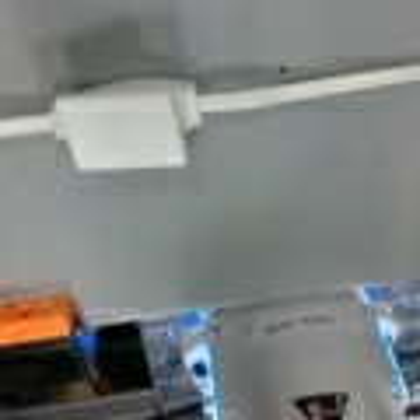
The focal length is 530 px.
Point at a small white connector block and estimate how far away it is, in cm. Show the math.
Position in the image: (134, 124)
Edges: (57, 126), (194, 126)
Size in the image = 194 - 57 = 137 px
Physical size ≈ 5.2 cm
Depth = focal length · physical size / size in the image = 530 · 5.2 / 137 = 20.1 cm
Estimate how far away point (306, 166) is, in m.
0.24
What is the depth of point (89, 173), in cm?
23.6
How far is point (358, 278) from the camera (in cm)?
29.1
